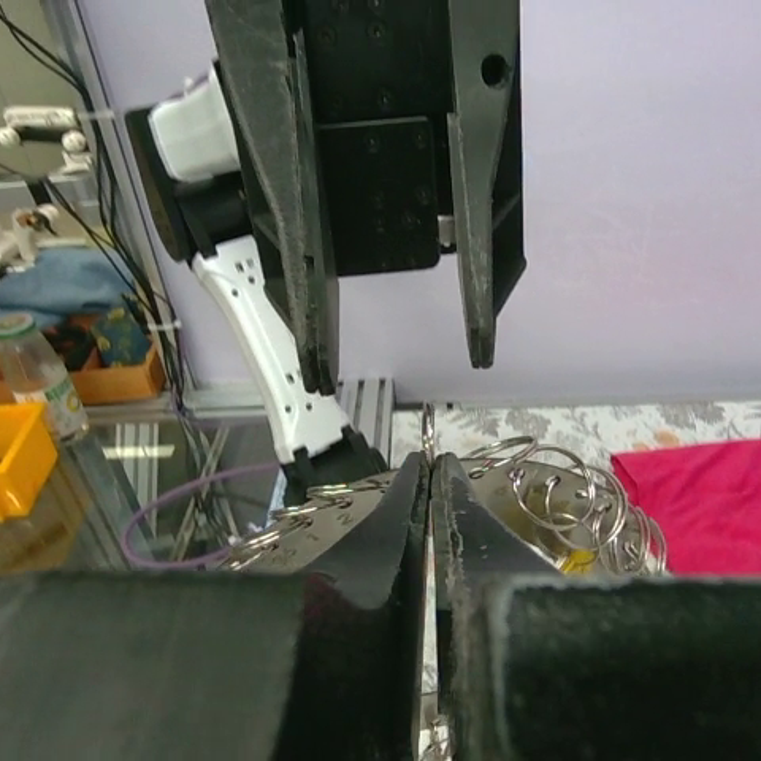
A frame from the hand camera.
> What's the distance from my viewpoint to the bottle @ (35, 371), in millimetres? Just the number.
727
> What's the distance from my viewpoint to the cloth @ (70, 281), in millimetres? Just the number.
954
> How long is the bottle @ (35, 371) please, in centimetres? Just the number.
17.1
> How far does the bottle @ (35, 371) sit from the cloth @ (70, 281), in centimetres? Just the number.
28.6
